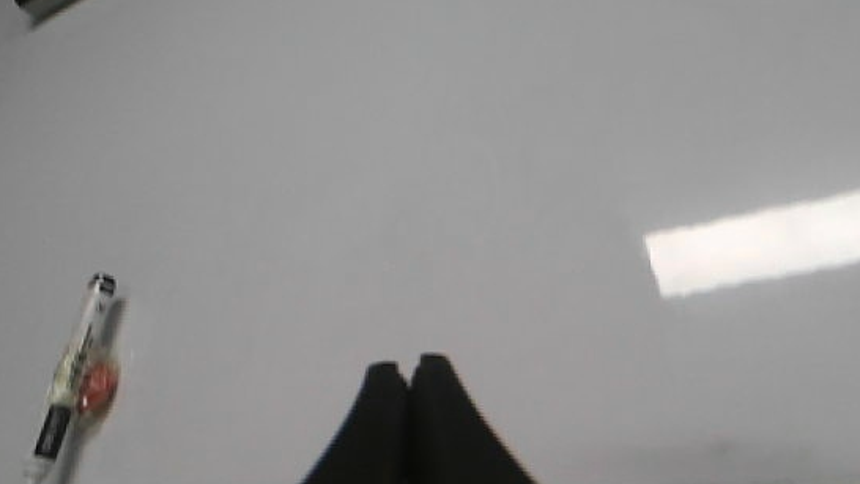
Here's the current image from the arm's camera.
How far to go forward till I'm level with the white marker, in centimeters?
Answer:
In the pointing direction, the distance still to close between the jaws and the white marker is 25.9 cm.
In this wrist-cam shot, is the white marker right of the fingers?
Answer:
No
